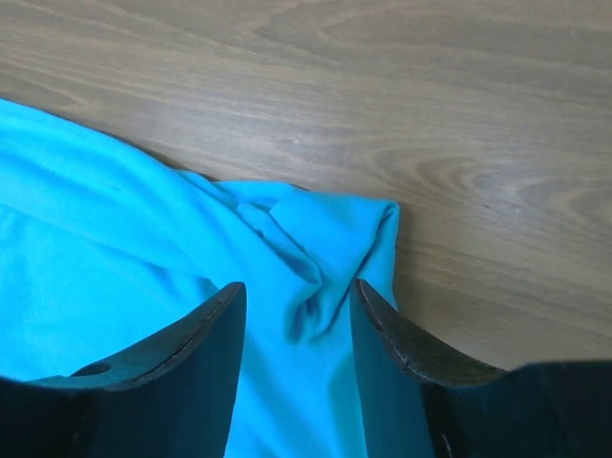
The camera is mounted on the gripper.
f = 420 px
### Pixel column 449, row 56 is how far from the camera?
Estimated at 20.8 cm.

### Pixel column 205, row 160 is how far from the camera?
Estimated at 25.3 cm.

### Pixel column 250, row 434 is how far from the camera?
Estimated at 25.8 cm.

